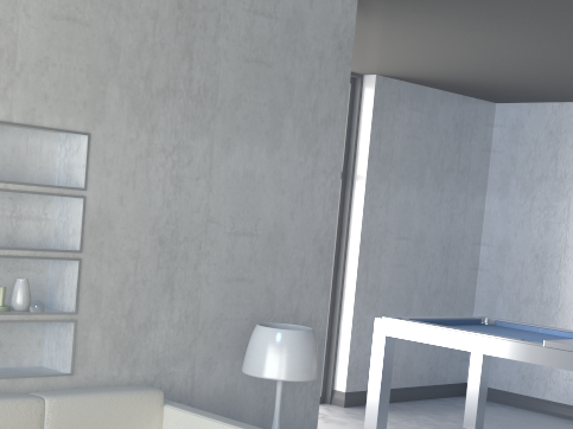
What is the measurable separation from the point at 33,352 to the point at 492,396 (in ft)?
17.4

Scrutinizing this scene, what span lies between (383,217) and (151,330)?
3.81m

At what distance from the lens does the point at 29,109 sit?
4.06 m

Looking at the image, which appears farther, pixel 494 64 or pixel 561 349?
pixel 494 64

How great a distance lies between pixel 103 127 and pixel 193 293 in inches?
34.0

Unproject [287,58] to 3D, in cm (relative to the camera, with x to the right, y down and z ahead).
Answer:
(0, -72, 499)

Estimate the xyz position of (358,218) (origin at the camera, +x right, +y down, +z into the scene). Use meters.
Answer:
(0.54, 0.03, 7.92)

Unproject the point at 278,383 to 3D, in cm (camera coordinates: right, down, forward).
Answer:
(-4, 75, 460)

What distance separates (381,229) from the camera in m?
8.06

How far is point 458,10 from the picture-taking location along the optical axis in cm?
534

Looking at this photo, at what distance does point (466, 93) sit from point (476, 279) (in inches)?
62.9

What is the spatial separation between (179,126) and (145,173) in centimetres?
27

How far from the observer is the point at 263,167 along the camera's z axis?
4932mm

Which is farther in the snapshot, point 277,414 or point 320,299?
point 320,299

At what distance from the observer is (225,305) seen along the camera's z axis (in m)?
4.82

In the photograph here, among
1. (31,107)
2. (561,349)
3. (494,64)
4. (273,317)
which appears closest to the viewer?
(31,107)

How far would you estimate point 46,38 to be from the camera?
4095 mm

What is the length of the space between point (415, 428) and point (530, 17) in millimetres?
3180

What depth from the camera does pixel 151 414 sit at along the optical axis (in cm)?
425

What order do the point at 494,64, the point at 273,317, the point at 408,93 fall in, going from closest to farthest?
the point at 273,317 < the point at 494,64 < the point at 408,93

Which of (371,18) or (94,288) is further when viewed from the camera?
(371,18)

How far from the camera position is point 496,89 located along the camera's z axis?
812 centimetres

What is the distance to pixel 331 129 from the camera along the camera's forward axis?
5233 mm
